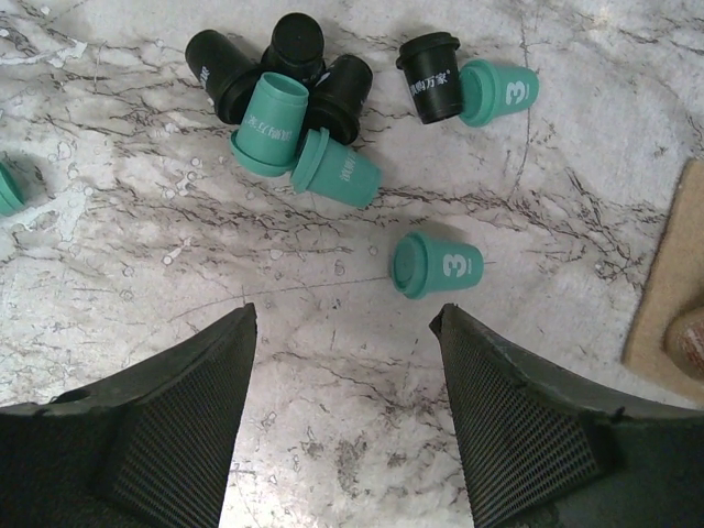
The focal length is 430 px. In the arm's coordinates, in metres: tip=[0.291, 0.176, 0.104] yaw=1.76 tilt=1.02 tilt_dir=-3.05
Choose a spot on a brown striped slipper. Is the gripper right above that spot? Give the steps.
Brown striped slipper: at (685, 332)
Spot straight below the gripper: (318, 321)
Gap right in the picture ≈ 0.224 m
Gap up in the picture ≈ -0.007 m
Picture right, in the arm's axes = (cos(yaw), sin(yaw)) = (cos(1.76), sin(1.76)) = (-0.188, 0.982)
Picture up, in the arm's axes = (-sin(yaw), cos(yaw)) = (-0.982, -0.188)
Move = gap right × picture right + gap up × picture up = 0.224 × (-0.188, 0.982) + (-0.007) × (-0.982, -0.188) = (-0.035, 0.221) m
Target = tip + move = (0.291, 0.176) + (-0.035, 0.221) = (0.256, 0.397) m
Distance to move = √((-0.035)² + 0.221²) = 0.224 m
Lined up (within 0.02 m)? 0.224 ≥ 0.02, so no
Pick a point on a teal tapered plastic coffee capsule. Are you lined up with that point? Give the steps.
Teal tapered plastic coffee capsule: at (429, 264)
Spot straight below the gripper: (318, 321)
Gap right in the picture ≈ 0.052 m
Gap up in the picture ≈ 0.029 m
Picture right, in the arm's axes = (cos(yaw), sin(yaw)) = (cos(1.76), sin(1.76)) = (-0.188, 0.982)
Picture up, in the arm's axes = (-sin(yaw), cos(yaw)) = (-0.982, -0.188)
Move = gap right × picture right + gap up × picture up = 0.052 × (-0.188, 0.982) + 0.029 × (-0.982, -0.188) = (-0.038, 0.046) m
Target = tip + move = (0.291, 0.176) + (-0.038, 0.046) = (0.253, 0.222) m
Distance to move = √((-0.038)² + 0.046²) = 0.060 m
Lined up (within 0.02 m)? 0.060 ≥ 0.02, so no
